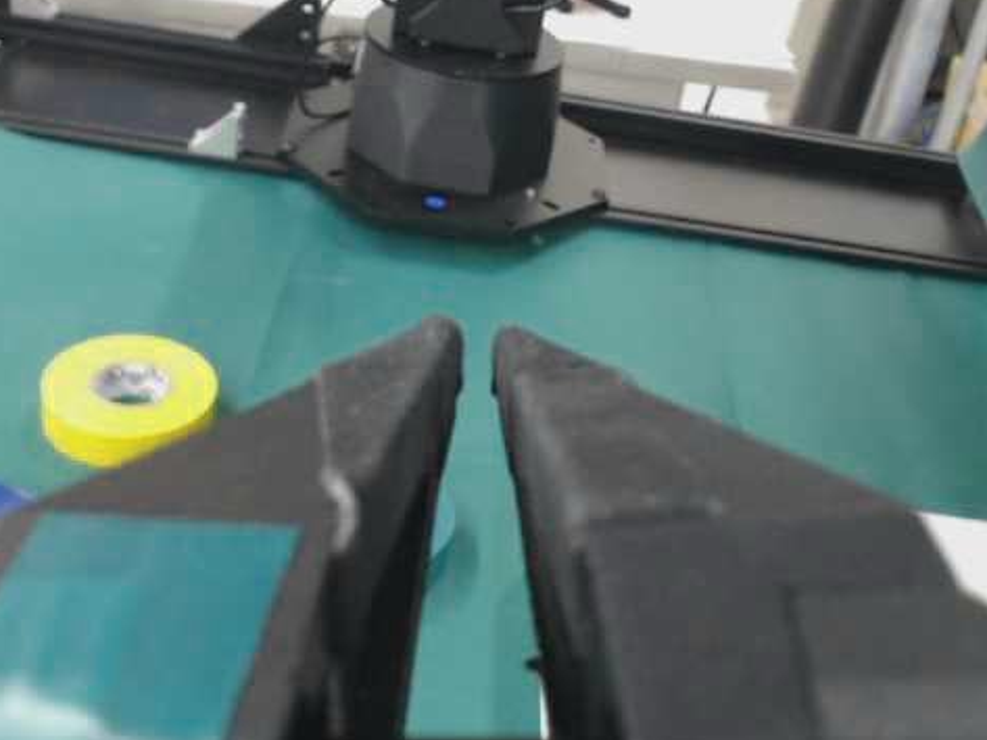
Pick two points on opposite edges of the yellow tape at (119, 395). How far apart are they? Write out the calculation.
Actual span: about 7.8 cm
Edge pixels: (45, 427), (206, 358)
Span in the image = sqrt((206 - 45)^2 + (427 - 358)^2) = 175 px
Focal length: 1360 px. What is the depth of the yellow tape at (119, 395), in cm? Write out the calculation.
Distance = focal length * actual span / span in the image = 1360 * 7.8 / 175 = 60.6 cm
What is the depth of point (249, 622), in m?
0.08
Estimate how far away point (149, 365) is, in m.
0.61
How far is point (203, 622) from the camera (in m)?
0.08
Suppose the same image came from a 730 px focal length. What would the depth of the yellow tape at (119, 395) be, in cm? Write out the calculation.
Distance = focal length * actual span / span in the image = 730 * 7.8 / 175 = 32.5 cm
